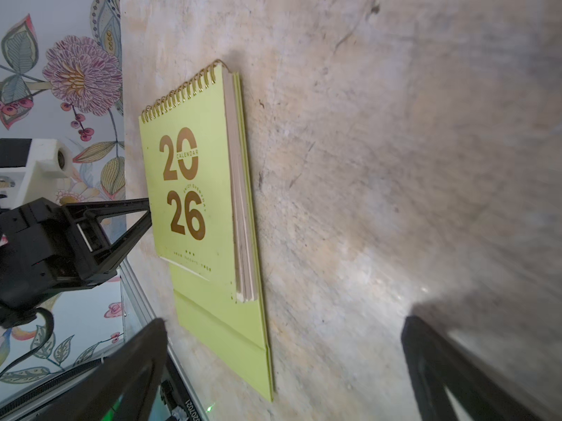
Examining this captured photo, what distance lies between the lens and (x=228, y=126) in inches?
5.34

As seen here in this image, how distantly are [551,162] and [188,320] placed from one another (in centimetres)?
28.7

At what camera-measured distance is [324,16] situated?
0.098 m

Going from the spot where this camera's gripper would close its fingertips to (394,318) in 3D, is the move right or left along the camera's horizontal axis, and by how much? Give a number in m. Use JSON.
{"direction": "right", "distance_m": 0.047}

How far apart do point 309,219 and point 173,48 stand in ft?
0.577

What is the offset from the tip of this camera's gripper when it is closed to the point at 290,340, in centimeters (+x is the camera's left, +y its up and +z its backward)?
(-0.5, -2.9, -5.4)

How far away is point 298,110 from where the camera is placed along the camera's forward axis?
11.6 centimetres

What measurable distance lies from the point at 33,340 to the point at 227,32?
605mm

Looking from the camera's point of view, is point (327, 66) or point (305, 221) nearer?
point (327, 66)

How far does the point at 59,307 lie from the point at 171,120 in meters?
0.476

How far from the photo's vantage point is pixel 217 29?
14.7 cm

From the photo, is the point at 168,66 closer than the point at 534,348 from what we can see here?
No

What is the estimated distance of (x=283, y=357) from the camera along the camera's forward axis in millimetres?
159

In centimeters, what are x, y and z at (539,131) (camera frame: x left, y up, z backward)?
(-7.1, 2.0, -6.4)

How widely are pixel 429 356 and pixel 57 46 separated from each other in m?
0.442

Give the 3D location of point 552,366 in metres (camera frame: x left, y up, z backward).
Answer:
(-0.080, -0.043, -0.071)

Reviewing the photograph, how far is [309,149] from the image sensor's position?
4.56 inches

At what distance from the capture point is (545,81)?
0.201ft

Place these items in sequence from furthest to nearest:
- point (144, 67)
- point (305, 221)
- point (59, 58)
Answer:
1. point (59, 58)
2. point (144, 67)
3. point (305, 221)

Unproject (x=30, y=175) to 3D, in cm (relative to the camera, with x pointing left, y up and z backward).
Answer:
(22.4, 2.9, -21.0)

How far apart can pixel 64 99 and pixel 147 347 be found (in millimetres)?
373

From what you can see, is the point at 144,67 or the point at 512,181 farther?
the point at 144,67

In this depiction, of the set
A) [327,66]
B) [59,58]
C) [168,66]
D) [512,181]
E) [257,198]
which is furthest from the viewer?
[59,58]

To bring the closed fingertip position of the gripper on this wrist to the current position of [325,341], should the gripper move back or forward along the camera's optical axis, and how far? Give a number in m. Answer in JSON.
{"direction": "forward", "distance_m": 0.034}

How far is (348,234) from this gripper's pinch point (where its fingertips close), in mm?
49

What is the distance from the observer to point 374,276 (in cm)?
10.4

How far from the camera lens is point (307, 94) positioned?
111 mm
